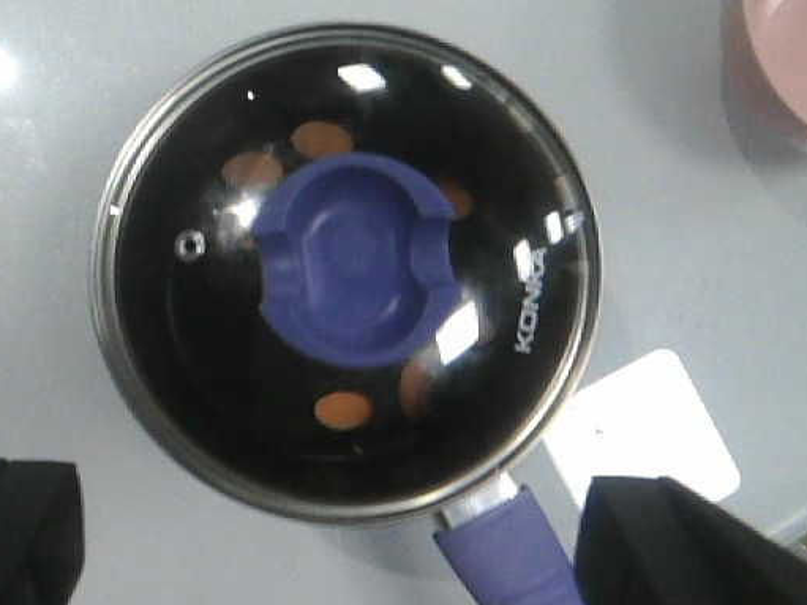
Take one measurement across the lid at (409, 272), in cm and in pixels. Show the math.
True size ≈ 17.1 cm
Edges: (93, 272), (599, 272)
Apparent size = 599 − 93 = 506 px
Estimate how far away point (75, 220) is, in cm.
34.8
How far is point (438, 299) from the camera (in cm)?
21.3
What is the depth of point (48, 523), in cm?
9.2
